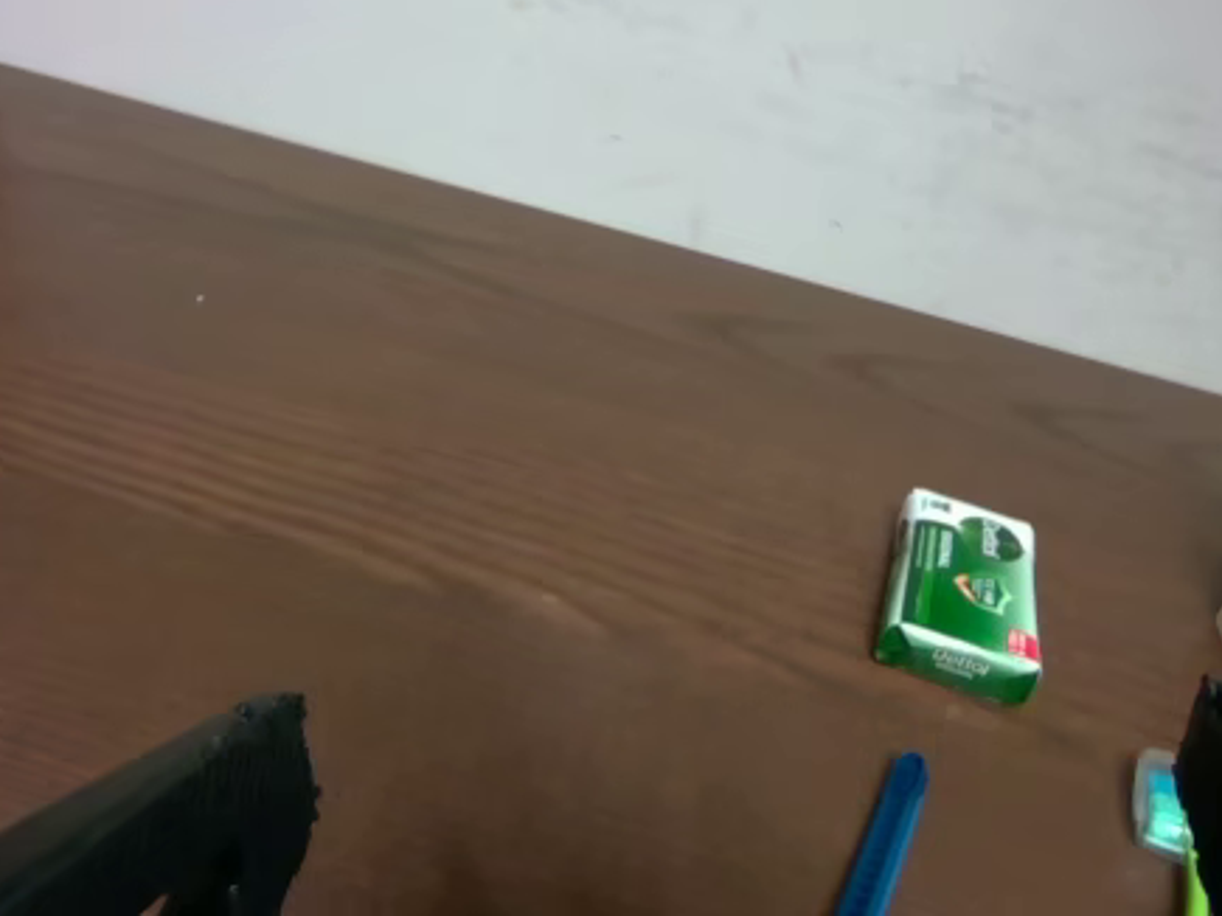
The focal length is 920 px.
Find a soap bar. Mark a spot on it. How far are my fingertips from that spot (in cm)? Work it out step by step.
Where the fingertips would meet: pixel (720, 735), depth ~ 9.5 cm
Soap bar: pixel (956, 625), depth ~ 33.1 cm
Ahead = object depth - fingertip depth = 33.1 - 9.5 = 23.6 cm
Right of the fingertips ~ 8.3 cm
Down from the fingertips ~ 4.3 cm
Straight-line distance = sqrt(ahead**2 + right**2 + down**2) = sqrt(23.6**2 + 8.3**2 + 4.3**2) = 25.4 cm
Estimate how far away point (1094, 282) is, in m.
0.599
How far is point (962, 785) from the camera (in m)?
0.305
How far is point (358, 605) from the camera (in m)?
0.307
